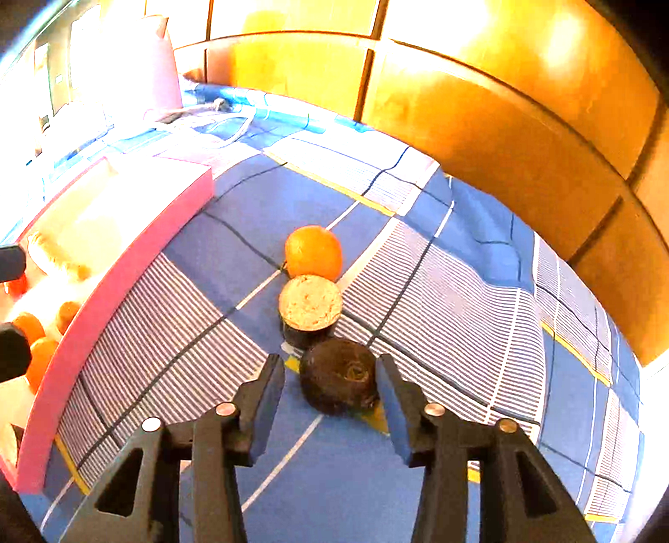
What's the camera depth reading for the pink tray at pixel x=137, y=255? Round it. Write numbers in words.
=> Fourteen centimetres.
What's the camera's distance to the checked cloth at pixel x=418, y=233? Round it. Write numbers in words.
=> Twenty-one centimetres.
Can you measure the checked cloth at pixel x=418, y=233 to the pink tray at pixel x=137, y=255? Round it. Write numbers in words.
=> Twenty-two centimetres.
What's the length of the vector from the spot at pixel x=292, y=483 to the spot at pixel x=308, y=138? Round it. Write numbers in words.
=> Thirty-four centimetres.
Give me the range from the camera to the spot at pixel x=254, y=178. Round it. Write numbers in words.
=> Twenty-three centimetres.
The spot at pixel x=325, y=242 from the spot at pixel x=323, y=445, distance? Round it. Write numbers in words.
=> Eleven centimetres.
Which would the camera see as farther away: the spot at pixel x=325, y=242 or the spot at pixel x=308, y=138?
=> The spot at pixel x=308, y=138.
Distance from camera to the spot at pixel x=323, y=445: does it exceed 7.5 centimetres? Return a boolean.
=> True
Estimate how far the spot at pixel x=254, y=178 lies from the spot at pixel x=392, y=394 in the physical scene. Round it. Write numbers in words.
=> Twenty-two centimetres.
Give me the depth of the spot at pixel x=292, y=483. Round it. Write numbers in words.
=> Ten centimetres.
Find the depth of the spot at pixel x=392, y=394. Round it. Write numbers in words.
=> Nine centimetres.
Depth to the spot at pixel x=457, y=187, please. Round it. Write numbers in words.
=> Twenty-seven centimetres.
